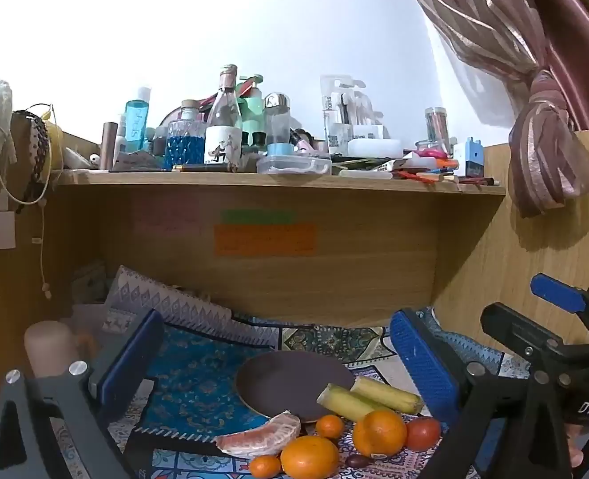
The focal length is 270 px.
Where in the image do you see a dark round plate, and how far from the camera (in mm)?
(295,383), 417 mm

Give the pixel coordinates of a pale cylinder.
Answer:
(49,345)

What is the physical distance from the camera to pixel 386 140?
0.38 metres

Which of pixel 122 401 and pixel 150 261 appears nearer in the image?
pixel 122 401

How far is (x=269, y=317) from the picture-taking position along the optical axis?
0.57 metres

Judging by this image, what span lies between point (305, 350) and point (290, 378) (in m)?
0.12

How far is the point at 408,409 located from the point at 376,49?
75.0cm

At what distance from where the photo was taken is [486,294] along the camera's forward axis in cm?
43.6

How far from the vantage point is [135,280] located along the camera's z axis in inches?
13.24

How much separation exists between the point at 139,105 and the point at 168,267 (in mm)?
321

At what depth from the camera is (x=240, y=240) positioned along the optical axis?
1.759ft

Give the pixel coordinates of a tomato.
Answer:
(423,433)

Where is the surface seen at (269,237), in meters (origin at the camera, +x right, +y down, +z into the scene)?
(-0.049, -0.005, 0.545)

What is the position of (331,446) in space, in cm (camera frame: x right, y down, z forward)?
(4.4, 22.5, 23.3)

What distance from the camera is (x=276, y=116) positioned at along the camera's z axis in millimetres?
415

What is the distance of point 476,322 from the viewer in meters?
0.46

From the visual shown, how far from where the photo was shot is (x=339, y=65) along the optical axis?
53.3 centimetres

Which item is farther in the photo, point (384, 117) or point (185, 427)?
point (384, 117)

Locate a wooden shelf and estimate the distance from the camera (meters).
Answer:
(277, 179), 0.318 meters

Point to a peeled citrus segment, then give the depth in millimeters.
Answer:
(262, 437), 262 millimeters

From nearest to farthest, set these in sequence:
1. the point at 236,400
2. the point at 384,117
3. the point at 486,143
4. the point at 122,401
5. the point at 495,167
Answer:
1. the point at 122,401
2. the point at 236,400
3. the point at 495,167
4. the point at 486,143
5. the point at 384,117

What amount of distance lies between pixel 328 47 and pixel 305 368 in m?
0.69
